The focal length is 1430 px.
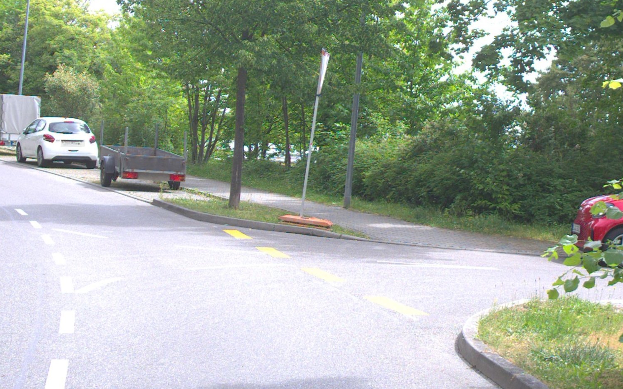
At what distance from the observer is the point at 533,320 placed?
12252 mm

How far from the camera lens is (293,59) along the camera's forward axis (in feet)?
85.9

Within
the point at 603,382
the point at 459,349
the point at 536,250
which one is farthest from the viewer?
the point at 536,250

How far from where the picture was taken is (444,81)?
3526 centimetres

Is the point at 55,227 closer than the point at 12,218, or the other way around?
the point at 55,227

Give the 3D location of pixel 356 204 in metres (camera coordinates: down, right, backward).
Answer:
(0.21, 0.94, -29.63)

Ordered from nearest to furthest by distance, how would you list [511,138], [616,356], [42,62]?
[616,356] < [511,138] < [42,62]

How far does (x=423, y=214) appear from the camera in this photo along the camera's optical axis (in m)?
27.0

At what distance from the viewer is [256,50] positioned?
25.0m

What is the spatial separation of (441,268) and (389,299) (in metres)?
4.22

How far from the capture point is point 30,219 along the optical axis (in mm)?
24006

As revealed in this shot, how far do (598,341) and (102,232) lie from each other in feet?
39.8

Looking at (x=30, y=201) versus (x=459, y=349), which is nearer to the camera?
(x=459, y=349)

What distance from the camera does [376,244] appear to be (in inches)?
873

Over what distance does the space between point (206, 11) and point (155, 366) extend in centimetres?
1776

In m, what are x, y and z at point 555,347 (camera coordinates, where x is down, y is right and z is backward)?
(1.13, 1.82, -10.71)

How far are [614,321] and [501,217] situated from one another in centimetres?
1295

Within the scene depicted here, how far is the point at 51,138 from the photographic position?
42.4 m

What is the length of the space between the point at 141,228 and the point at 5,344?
12303mm

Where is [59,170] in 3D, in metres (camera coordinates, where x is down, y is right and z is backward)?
(-0.66, -7.06, -40.09)

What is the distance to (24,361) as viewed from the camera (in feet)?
33.1

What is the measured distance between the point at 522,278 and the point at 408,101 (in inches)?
801

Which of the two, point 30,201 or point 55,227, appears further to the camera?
point 30,201
